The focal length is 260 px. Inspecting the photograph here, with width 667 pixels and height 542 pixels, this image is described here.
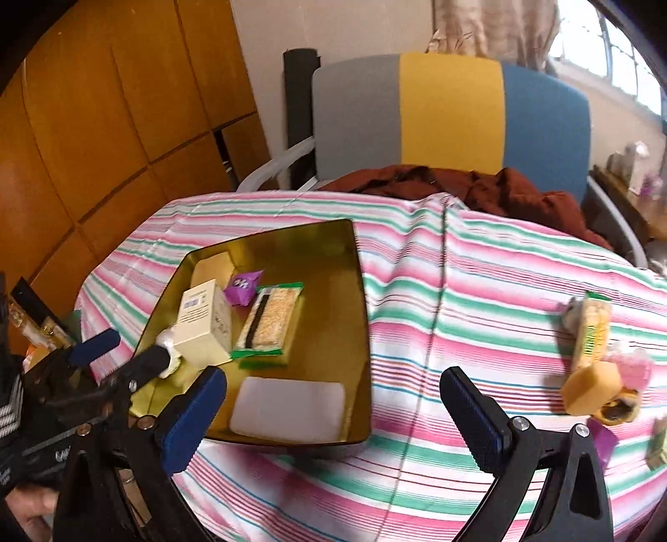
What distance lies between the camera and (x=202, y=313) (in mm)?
261

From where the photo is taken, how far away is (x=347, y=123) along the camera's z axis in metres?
0.855

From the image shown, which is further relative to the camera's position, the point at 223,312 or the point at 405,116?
the point at 405,116

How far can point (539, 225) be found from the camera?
35.0 centimetres

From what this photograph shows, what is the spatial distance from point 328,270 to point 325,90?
0.922 meters

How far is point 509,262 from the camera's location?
0.311m

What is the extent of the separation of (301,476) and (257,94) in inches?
65.82

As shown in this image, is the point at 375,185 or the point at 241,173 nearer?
the point at 375,185

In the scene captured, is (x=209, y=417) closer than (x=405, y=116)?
Yes

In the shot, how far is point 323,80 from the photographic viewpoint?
79.2 cm

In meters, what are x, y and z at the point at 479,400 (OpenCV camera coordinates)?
(0.055, 0.040, 0.078)

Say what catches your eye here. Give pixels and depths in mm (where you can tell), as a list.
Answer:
- green-wrapped snack bar (271, 321): 280 mm
- yellow sponge (591, 387)
- gold tray (333, 287): 329 mm
- purple packet (604, 442)
- cream box (204, 321): 252 mm
- white foam block (288, 409): 199 mm

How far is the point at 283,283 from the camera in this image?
350 mm

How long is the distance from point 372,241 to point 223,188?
43.49 inches

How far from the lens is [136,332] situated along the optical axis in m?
0.340

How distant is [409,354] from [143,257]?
641 mm

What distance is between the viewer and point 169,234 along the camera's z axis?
56.6 cm

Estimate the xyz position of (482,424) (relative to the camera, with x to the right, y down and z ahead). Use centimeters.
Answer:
(5.2, 4.5, 6.9)
